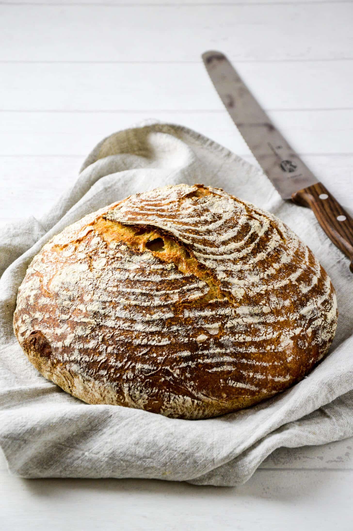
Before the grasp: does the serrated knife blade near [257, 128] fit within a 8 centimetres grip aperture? Yes.
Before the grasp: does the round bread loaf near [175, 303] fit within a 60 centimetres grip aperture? Yes.
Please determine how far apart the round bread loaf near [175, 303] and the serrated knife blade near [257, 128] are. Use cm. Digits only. 31.8
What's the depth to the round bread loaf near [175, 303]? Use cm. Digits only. 56.1
